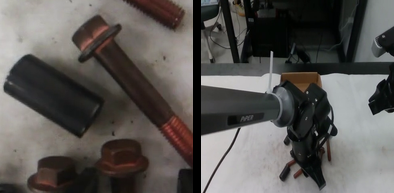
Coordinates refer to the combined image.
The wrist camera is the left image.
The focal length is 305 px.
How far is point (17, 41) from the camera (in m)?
0.124
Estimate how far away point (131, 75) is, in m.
0.115
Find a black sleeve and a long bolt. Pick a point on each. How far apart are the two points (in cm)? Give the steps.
Black sleeve: at (52, 94), depth ≈ 11.1 cm
Long bolt: at (142, 94), depth ≈ 11.5 cm
Difference in the image plane ≈ 3.3 cm
Depth difference = 11.5 − 11.1 = 0.4 cm
Total distance = √(difference in the image plane² + depth difference²) = √(3.3² + 0.4²) = 3.3 cm
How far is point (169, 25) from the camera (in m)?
0.118
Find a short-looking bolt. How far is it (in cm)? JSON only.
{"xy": [52, 175], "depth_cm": 11.3}
